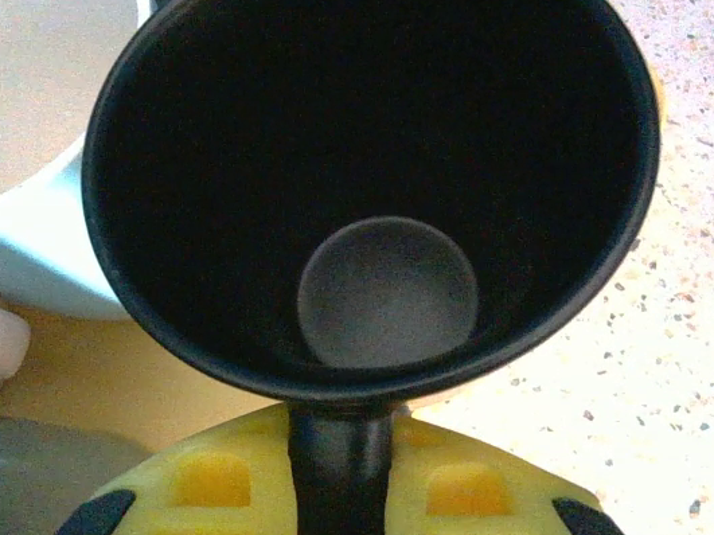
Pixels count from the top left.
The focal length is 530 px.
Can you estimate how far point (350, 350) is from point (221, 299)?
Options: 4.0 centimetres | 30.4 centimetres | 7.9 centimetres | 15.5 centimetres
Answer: 4.0 centimetres
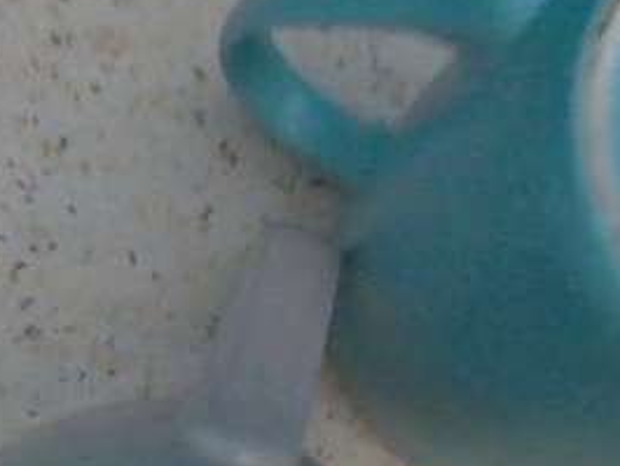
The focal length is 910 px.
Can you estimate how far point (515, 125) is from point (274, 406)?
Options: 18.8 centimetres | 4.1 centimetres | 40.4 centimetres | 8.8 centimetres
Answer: 4.1 centimetres
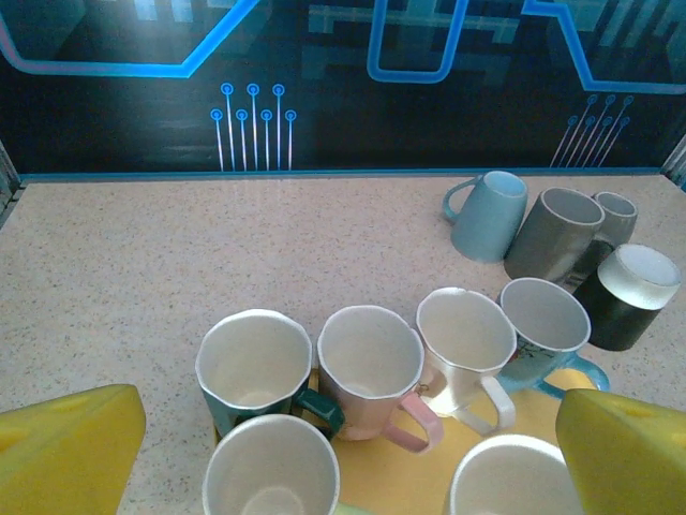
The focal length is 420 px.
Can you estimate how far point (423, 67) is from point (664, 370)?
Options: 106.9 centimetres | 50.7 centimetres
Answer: 50.7 centimetres
